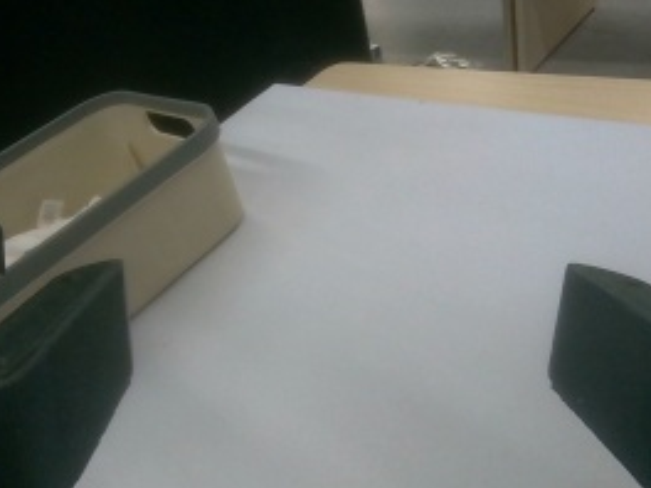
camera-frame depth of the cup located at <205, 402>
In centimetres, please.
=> I'd need a view that shows the cup, and this one doesn't.
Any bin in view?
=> yep
